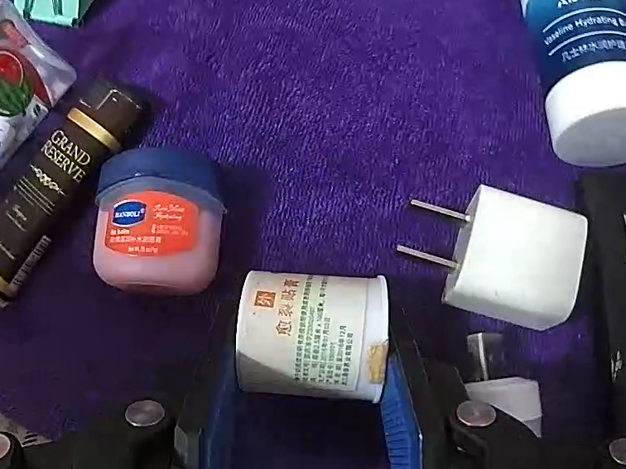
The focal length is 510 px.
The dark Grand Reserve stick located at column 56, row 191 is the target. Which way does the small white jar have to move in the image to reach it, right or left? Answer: Left.
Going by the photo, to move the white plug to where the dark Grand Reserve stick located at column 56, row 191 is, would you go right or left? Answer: Left.
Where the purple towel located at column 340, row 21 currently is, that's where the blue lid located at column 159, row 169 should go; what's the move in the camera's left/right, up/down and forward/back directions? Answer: Right: 49 mm, then up: 52 mm, then forward: 38 mm.
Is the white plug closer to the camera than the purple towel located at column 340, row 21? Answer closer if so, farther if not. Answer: Closer.
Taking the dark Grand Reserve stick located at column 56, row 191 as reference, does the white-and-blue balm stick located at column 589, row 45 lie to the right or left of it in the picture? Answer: Right.
